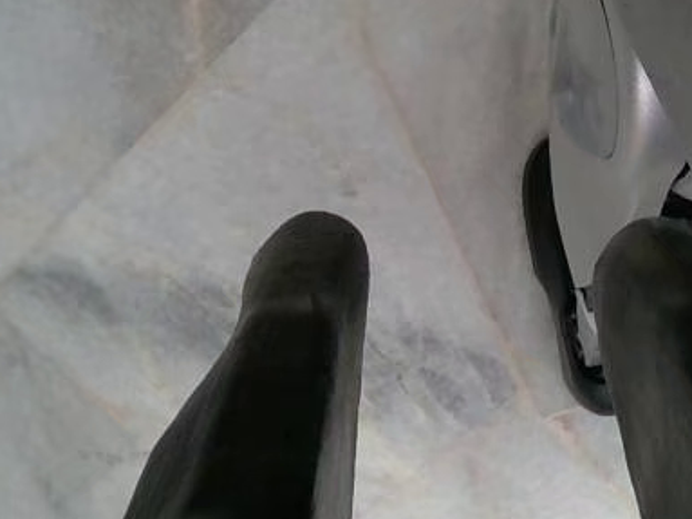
From the viewpoint of this photo, the spot at pixel column 631, row 250 is 0.093 m away.
The camera sees the spot at pixel column 523, row 492 at a depth of 0.549 m.
Along the camera's viewing axis, the spot at pixel column 465, row 353 is 0.539 m out.
Seen from the camera, the spot at pixel column 624, row 237 lies at a depth of 0.098 m.
The spot at pixel column 631, row 250 and the spot at pixel column 624, row 237 sit about 0.006 m from each other.
distance from the spot at pixel column 465, row 353 to the spot at pixel column 523, row 492 is roughly 0.117 m
